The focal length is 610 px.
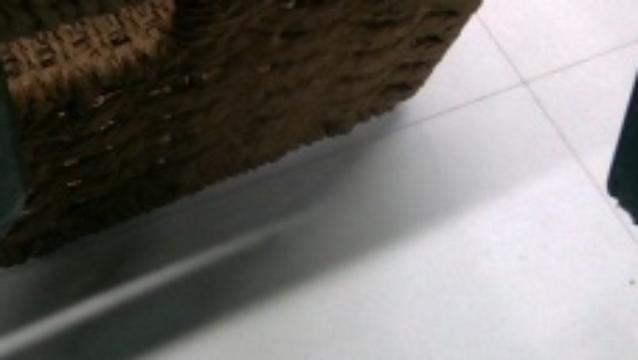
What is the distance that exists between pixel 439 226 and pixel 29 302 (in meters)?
0.120

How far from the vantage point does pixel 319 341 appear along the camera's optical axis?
0.170m

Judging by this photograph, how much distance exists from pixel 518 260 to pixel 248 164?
0.286 ft

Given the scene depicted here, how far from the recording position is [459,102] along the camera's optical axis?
0.699ft

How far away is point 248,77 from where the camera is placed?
13.5 centimetres

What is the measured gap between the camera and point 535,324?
18.5cm

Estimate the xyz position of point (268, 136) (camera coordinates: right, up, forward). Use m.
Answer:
(-0.014, 0.012, 0.169)

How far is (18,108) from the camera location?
0.093 m

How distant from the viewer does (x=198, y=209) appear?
0.178 metres

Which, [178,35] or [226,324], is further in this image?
[226,324]

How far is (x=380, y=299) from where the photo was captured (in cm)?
17.9

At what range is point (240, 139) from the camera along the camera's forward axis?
161 mm

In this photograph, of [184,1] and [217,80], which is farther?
[217,80]

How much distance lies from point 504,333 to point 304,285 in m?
0.059

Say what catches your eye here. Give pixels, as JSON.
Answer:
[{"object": "woven basket", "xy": [141, 7]}]

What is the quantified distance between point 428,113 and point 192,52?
0.111 metres

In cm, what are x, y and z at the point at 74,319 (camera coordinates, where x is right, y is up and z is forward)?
(-6.5, -3.7, 15.9)

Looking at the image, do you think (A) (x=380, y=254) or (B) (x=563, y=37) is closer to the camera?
(A) (x=380, y=254)
